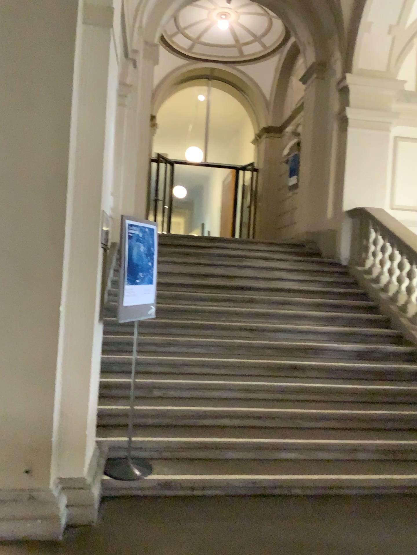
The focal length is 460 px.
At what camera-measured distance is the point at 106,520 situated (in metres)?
2.89

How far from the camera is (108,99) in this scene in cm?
300

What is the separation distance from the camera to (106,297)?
324 centimetres

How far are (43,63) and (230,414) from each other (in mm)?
2991

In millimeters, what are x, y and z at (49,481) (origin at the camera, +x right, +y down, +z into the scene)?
(-935, 1247, 2736)

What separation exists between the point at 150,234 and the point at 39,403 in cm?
140

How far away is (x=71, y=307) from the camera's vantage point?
2.88 metres

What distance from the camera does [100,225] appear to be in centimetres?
301

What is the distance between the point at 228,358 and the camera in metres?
4.68

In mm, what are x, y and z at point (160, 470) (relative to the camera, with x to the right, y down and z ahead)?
(-340, 1445, 3344)

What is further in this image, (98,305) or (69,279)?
(98,305)

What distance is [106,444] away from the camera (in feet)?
11.6

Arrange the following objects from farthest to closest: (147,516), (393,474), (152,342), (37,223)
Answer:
(152,342) → (393,474) → (147,516) → (37,223)

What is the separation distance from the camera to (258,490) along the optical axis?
3.31 meters

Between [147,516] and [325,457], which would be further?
[325,457]

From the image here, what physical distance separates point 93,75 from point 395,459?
11.9ft

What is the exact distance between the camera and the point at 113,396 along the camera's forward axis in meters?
3.94

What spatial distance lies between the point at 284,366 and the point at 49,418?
2594mm

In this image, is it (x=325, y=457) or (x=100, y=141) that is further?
(x=325, y=457)

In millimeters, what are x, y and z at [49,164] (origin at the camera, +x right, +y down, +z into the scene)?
(-932, -632, 2727)

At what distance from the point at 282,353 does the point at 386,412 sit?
3.80 ft

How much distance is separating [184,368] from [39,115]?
8.70ft

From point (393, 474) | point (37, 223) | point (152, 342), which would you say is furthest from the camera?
point (152, 342)
